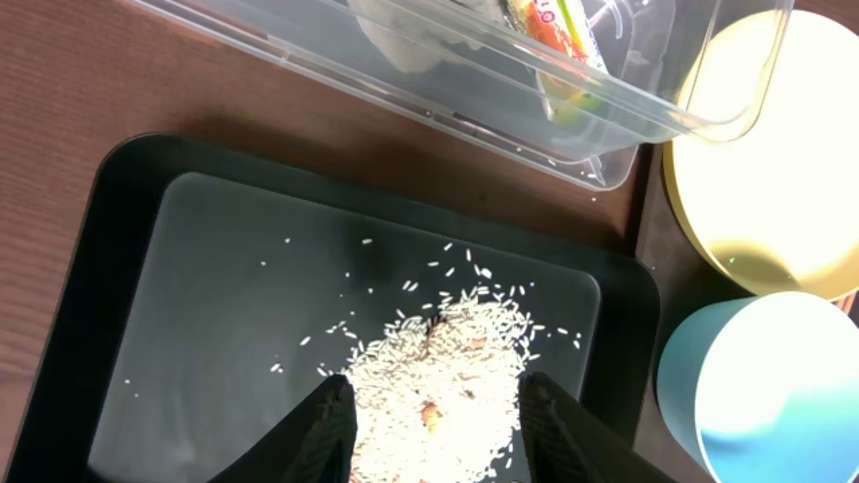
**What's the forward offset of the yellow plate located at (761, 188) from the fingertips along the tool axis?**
20.2 centimeters or so.

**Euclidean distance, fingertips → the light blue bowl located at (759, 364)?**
I estimate 28.3 centimeters.

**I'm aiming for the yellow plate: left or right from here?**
It's right for the yellow plate.

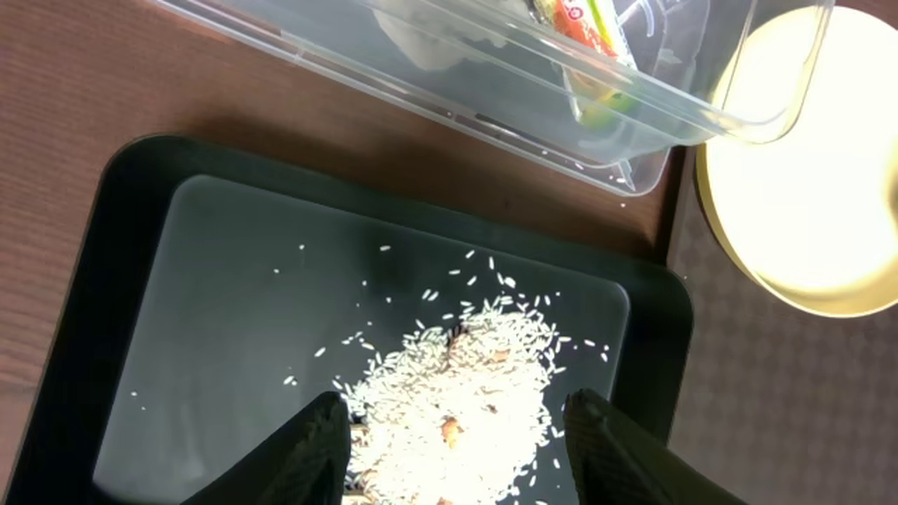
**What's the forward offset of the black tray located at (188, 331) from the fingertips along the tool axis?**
10.7 centimeters or so.

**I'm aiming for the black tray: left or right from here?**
It's left for the black tray.

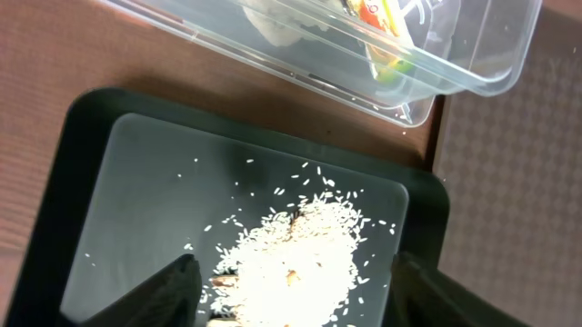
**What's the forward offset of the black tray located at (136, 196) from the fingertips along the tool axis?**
11.4 centimeters or so.

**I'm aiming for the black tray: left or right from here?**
It's left for the black tray.

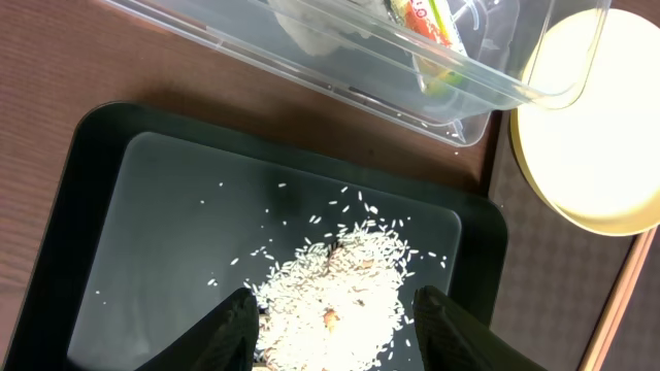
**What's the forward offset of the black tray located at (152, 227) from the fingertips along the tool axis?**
11.3 centimeters or so.

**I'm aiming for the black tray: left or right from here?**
It's left for the black tray.

